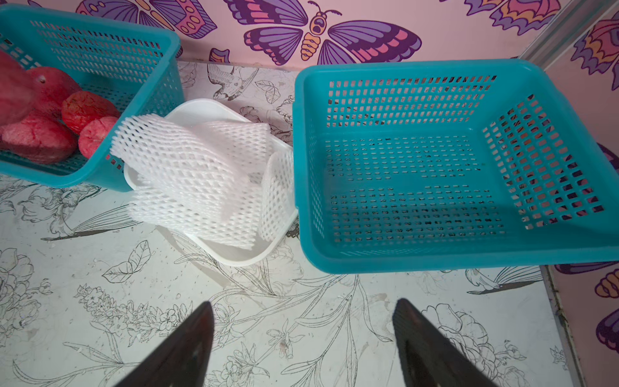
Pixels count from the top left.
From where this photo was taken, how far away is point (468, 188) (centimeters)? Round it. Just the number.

35

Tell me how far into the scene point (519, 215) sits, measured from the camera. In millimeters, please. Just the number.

316

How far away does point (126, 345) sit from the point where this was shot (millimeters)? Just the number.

268

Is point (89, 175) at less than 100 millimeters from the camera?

Nope.

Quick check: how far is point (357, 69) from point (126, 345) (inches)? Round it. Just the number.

18

